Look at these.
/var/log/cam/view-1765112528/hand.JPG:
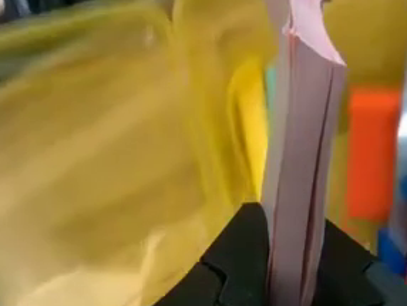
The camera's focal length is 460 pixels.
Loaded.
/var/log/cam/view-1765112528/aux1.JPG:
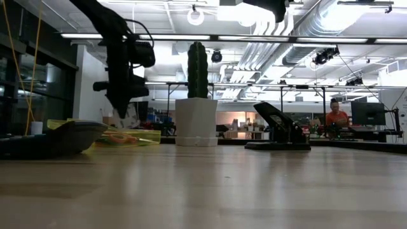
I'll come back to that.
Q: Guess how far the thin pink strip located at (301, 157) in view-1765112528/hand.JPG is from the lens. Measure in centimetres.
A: 7.0
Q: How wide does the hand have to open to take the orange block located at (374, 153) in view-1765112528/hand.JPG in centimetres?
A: 1.8
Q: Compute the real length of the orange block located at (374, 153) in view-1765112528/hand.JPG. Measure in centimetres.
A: 5.2
